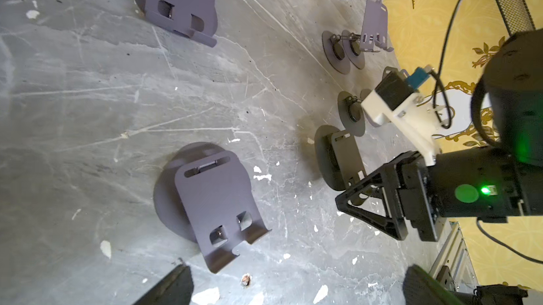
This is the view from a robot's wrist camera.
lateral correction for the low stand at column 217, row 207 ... 65 mm to the left
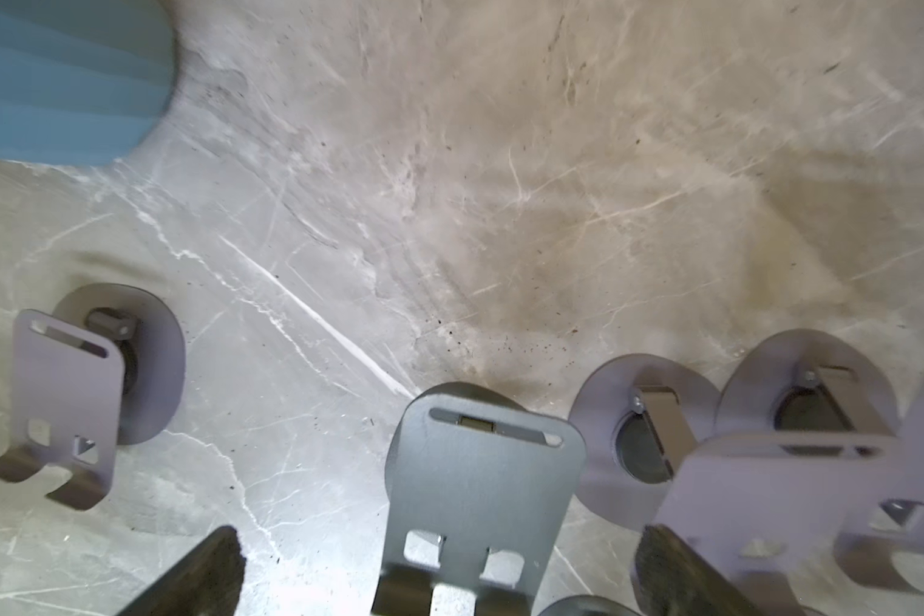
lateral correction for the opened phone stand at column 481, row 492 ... 15 mm to the right
